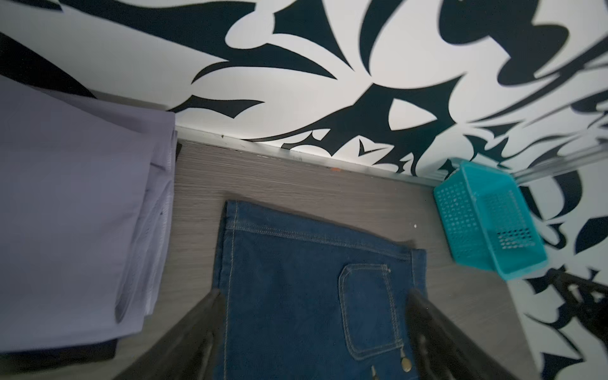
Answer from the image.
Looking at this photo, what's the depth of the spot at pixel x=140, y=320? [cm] 20 cm.
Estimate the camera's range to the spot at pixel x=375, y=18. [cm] 23 cm.
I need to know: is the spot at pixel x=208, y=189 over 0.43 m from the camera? No.
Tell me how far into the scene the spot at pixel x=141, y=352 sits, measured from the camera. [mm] 223 mm.
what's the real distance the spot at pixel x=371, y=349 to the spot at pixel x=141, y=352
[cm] 32 cm.
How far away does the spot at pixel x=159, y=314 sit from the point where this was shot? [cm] 24 cm.
